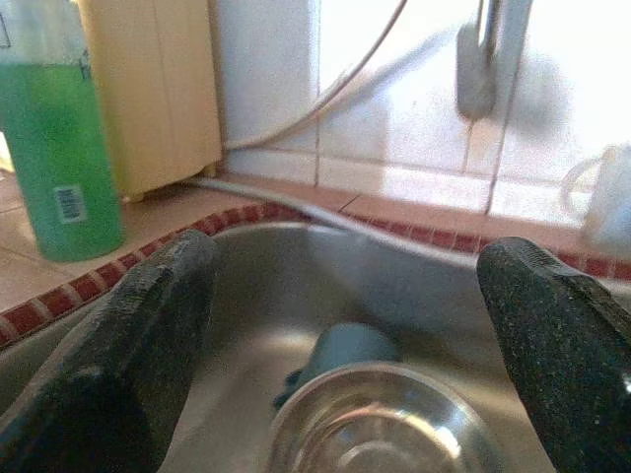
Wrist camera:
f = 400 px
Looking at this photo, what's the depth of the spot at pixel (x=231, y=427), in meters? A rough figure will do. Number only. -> 0.34
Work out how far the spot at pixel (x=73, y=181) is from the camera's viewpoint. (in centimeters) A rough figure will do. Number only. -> 27
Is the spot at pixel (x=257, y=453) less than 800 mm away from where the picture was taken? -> Yes.
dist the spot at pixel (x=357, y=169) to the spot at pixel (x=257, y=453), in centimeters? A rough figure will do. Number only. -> 28
